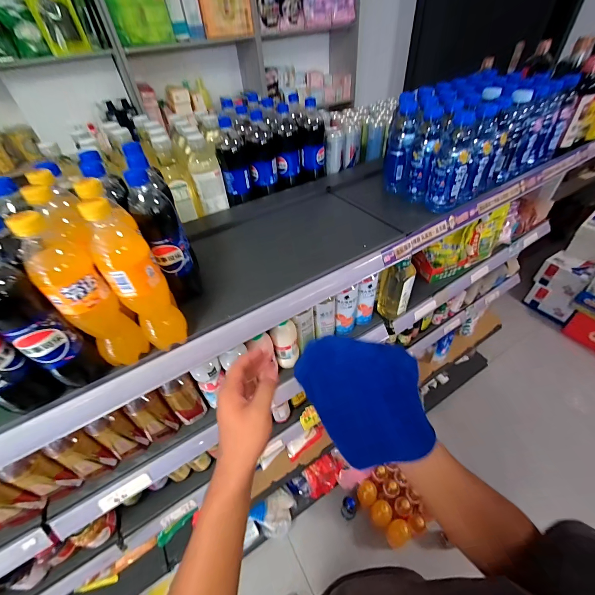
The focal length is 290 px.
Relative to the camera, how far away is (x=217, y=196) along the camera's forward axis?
0.739 m

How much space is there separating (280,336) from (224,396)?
0.344 m

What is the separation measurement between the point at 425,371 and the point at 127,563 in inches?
51.77

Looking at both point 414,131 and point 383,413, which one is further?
point 414,131

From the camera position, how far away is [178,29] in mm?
1398

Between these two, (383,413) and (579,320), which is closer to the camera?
(383,413)

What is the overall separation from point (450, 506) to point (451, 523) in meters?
0.020

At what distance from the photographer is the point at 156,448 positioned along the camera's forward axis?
0.646m

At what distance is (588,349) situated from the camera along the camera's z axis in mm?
1792

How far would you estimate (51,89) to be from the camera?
135.7 centimetres

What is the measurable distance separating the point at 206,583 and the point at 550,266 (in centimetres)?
234.5

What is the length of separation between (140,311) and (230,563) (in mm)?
325

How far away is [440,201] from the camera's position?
682 millimetres

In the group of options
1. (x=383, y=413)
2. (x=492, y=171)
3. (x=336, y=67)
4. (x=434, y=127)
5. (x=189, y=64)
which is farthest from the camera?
(x=336, y=67)

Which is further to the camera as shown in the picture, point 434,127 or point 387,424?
point 434,127

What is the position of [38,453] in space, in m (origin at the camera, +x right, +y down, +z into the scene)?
(-0.454, 0.273, 0.507)

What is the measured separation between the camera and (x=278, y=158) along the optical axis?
79.0 centimetres

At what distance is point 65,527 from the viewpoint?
0.564 m

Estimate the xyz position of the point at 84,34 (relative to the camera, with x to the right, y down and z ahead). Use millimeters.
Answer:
(-956, -1181, 1298)

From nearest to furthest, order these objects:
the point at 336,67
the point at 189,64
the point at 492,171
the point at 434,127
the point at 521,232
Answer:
the point at 434,127, the point at 492,171, the point at 521,232, the point at 189,64, the point at 336,67

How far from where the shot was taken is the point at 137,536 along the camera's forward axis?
2.572ft

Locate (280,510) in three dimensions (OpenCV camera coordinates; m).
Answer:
(-0.067, 0.853, 1.160)

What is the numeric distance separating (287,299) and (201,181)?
1.235ft
